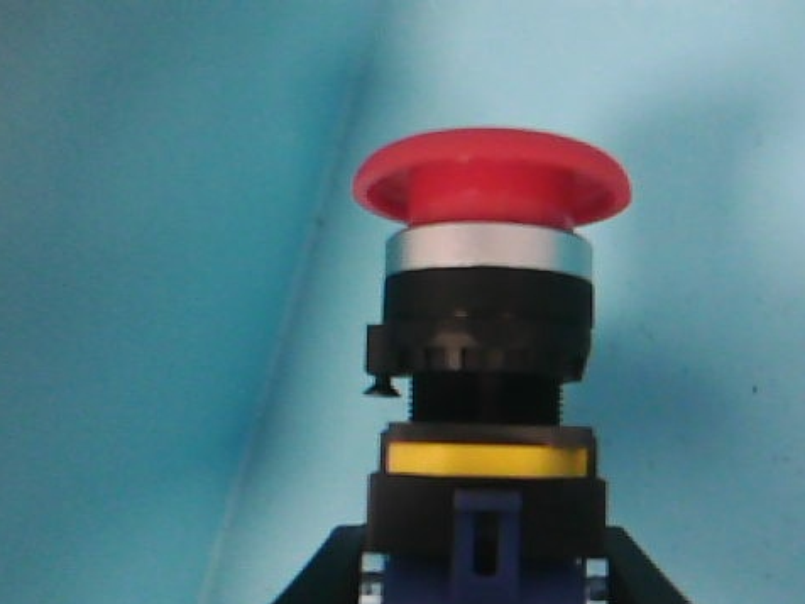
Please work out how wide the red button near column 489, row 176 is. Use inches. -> 0.5 inches
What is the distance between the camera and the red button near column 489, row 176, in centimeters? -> 11.0 centimeters
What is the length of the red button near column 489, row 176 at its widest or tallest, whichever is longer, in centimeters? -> 3.7 centimeters
